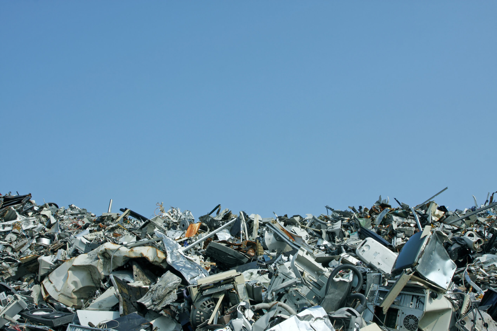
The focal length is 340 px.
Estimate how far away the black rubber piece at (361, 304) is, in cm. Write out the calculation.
Endpoints: (352, 293), (361, 312)
Physical size: about 33.9 cm
Size in pixels = sqrt((361 - 352)^2 + (312 - 293)^2) = 21 px
Distance from the camera = focal length * physical size / size in pixels = 340 * 33.9 / 21 = 548.9 cm
